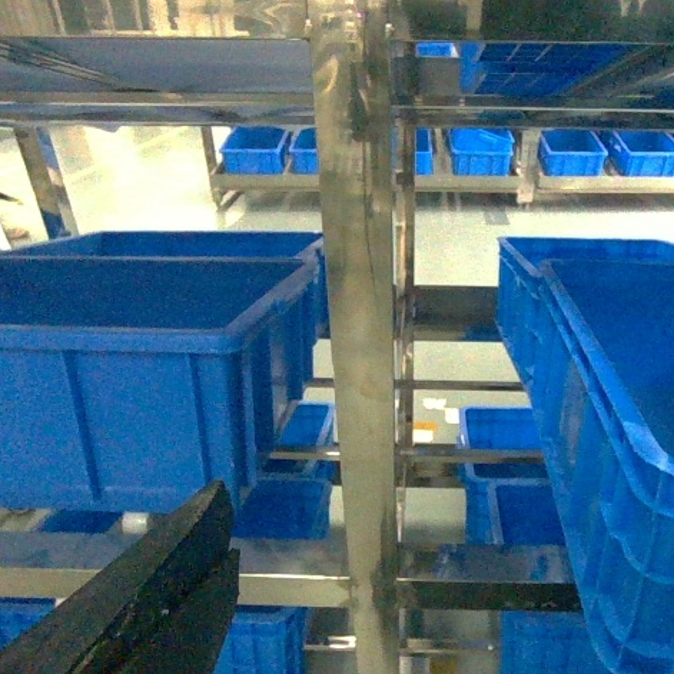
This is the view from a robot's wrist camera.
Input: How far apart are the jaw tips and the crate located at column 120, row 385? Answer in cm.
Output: My estimate: 44.2 centimeters.
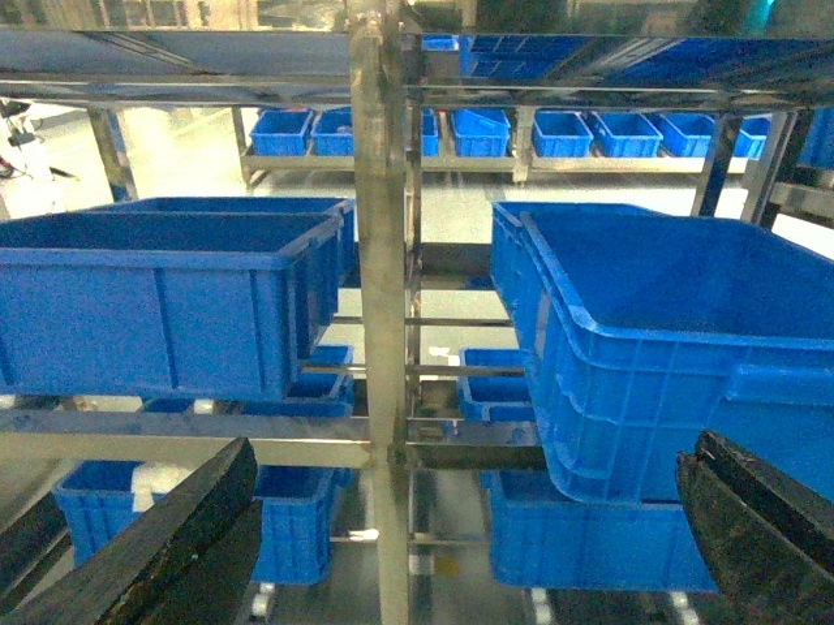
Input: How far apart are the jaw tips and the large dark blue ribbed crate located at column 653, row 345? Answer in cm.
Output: My estimate: 31.9 centimeters.
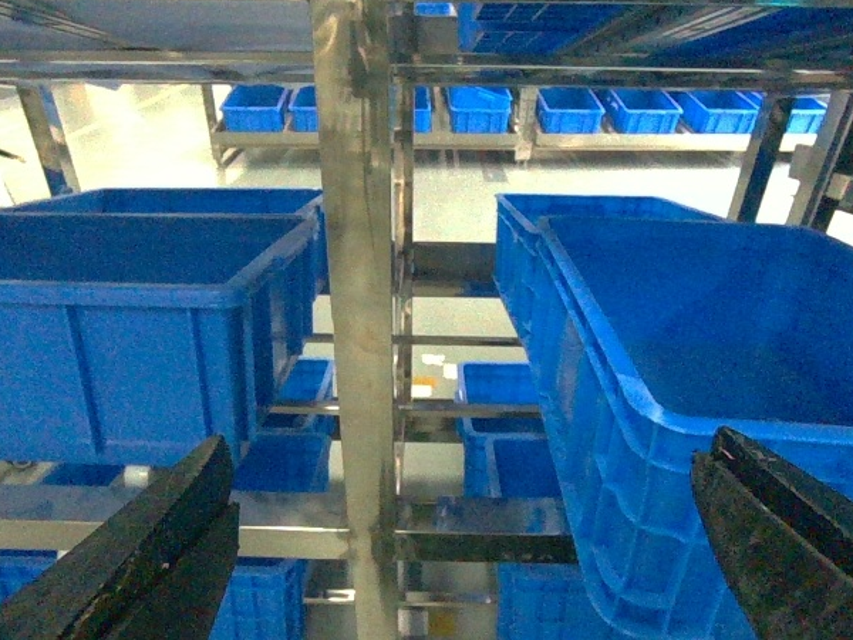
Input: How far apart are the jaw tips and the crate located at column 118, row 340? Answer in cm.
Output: My estimate: 44.7 centimeters.
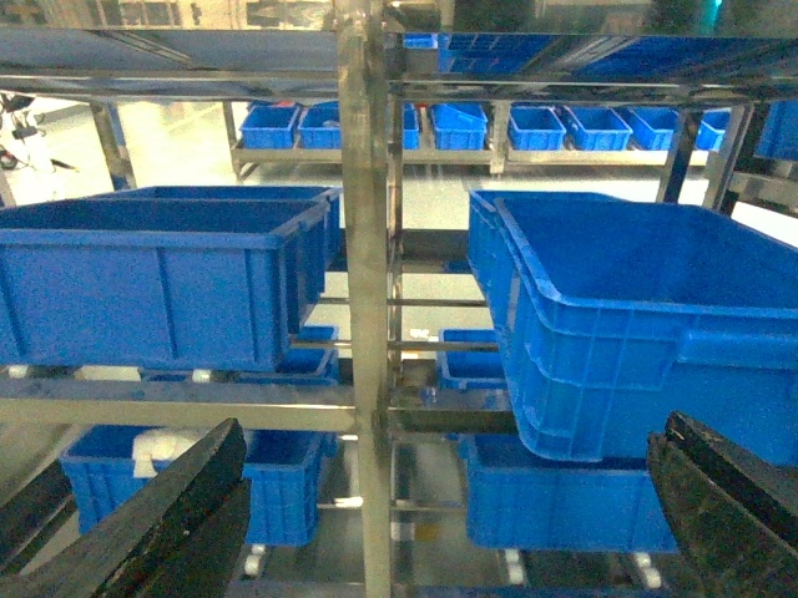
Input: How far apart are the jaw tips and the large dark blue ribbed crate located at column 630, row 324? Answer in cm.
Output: My estimate: 34.7 centimeters.
